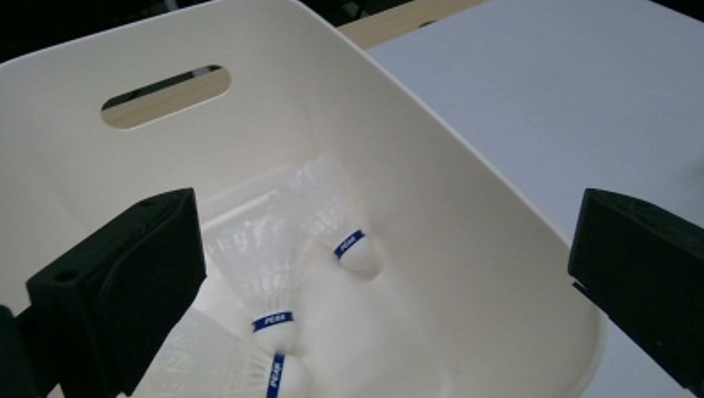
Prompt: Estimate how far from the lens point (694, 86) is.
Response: Maybe 39.3 cm.

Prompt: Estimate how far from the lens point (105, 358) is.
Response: Maybe 6.2 cm.

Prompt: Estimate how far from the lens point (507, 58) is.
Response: Maybe 43.4 cm.

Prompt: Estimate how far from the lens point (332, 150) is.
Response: Maybe 28.3 cm.

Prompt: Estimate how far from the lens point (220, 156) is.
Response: Maybe 29.7 cm.

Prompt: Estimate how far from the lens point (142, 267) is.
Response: Maybe 6.9 cm.

